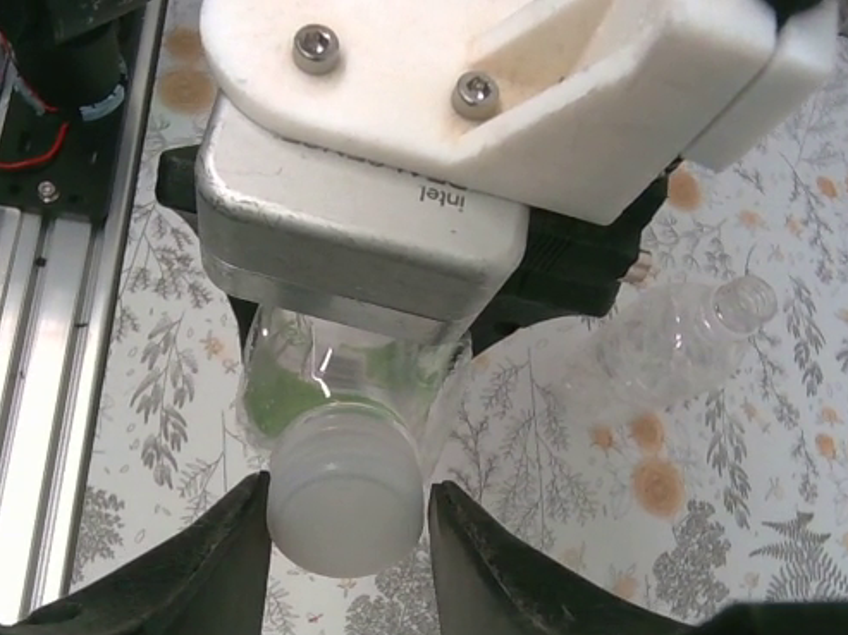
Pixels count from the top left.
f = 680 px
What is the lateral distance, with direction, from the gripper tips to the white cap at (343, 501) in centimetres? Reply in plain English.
Around 0.1 cm to the left.
